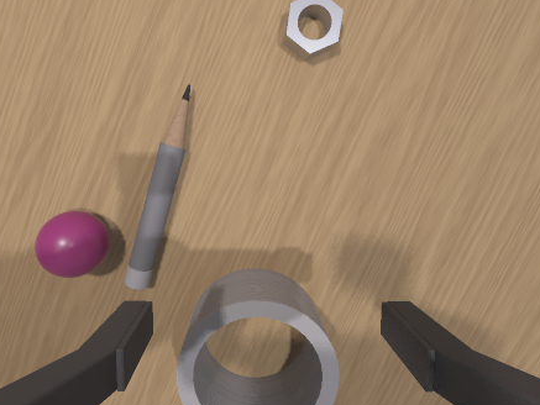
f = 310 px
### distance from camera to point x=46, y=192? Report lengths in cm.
20.2

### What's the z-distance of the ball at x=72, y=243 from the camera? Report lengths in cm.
17.1

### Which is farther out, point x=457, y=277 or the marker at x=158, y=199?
point x=457, y=277

